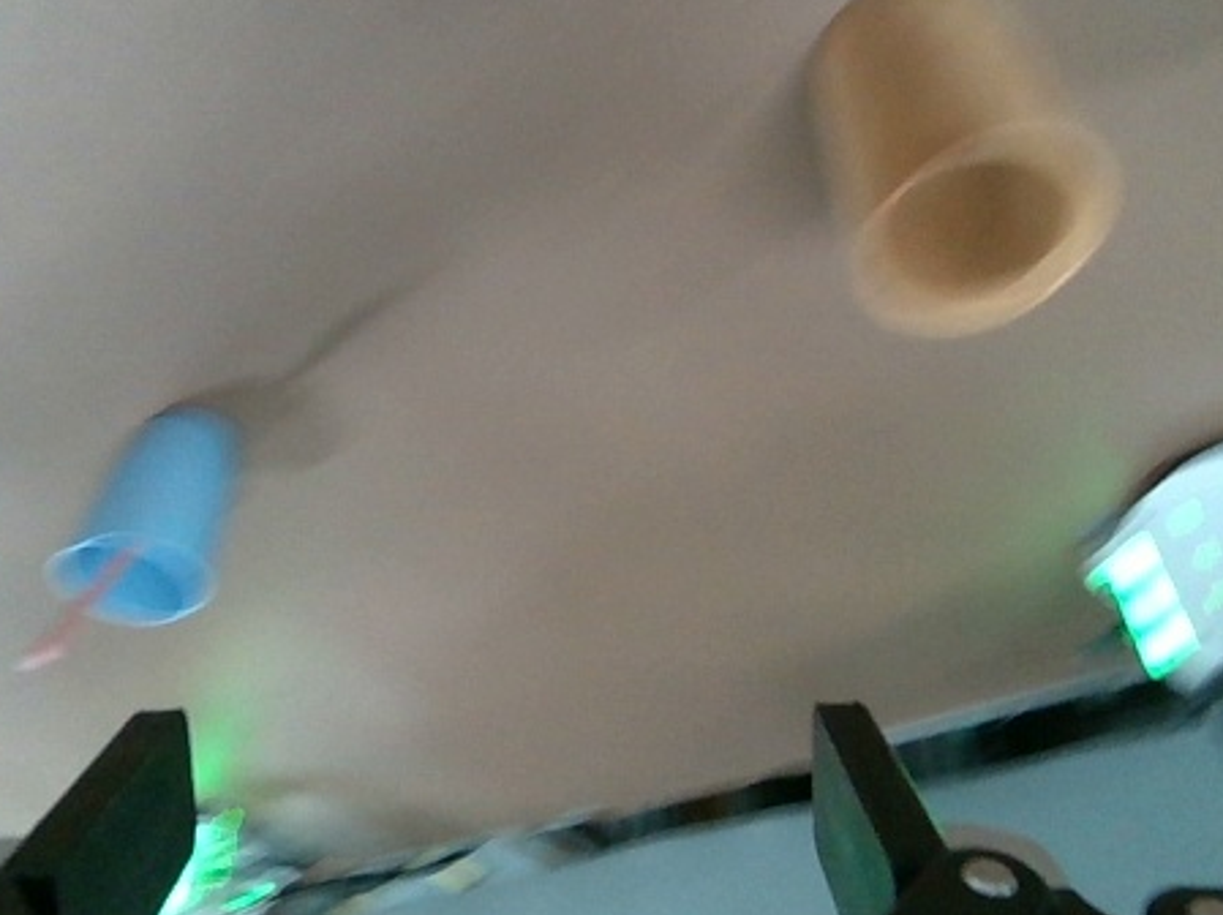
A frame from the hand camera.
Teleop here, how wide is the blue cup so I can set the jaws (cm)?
7.2 cm
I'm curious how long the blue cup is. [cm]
13.1 cm
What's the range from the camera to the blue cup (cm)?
56.4 cm
